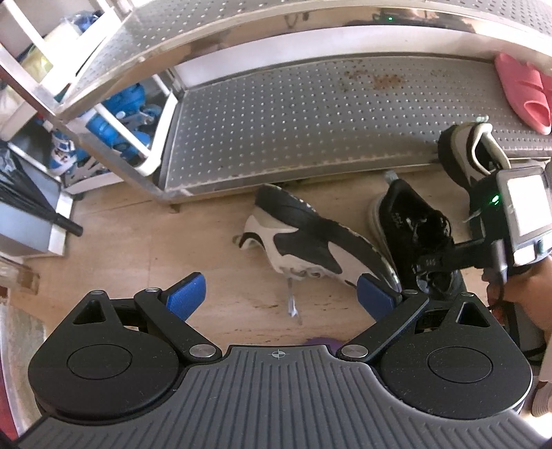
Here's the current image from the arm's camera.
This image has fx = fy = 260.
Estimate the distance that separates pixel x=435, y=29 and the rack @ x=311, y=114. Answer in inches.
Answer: 15.2
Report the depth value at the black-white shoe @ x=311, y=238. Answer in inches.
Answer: 13.2
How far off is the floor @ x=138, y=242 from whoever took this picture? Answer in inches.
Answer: 19.2
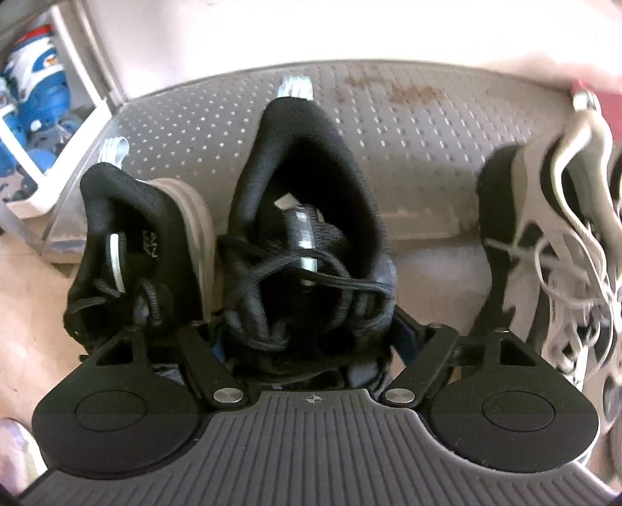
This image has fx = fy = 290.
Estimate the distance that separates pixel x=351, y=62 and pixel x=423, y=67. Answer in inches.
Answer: 4.2
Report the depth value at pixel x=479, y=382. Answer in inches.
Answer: 2.4
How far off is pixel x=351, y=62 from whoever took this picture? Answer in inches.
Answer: 14.0
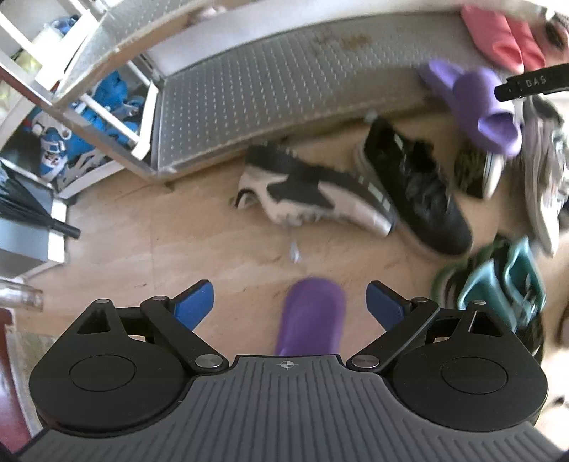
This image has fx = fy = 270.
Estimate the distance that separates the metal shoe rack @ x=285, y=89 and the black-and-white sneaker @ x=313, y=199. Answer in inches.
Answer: 9.3
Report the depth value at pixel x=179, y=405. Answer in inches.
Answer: 1.7
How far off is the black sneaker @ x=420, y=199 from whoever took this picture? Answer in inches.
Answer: 12.6
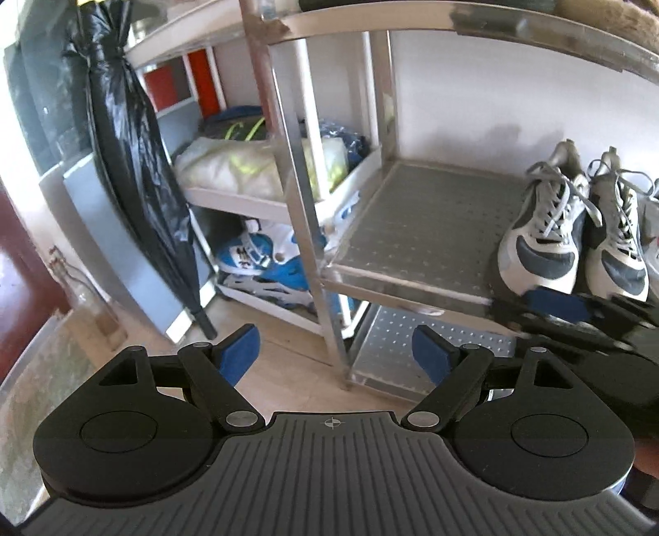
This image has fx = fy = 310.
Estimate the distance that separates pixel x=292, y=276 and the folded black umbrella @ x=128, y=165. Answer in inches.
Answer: 13.6
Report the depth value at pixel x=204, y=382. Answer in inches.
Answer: 2.9
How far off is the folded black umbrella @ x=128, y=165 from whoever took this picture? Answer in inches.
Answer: 14.7
